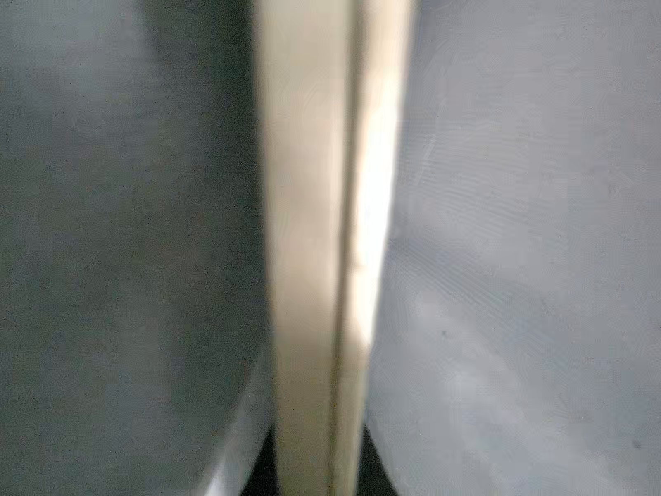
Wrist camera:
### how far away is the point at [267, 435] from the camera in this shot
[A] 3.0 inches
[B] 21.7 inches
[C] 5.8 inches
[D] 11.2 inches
[A] 3.0 inches

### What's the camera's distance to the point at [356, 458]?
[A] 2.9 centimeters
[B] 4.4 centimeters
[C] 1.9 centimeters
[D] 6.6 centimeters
[D] 6.6 centimeters

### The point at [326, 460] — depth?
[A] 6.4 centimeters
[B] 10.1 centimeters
[A] 6.4 centimeters

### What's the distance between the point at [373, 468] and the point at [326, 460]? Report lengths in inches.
0.4 inches

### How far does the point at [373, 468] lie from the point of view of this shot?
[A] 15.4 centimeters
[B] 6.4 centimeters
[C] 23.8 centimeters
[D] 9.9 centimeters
[B] 6.4 centimeters

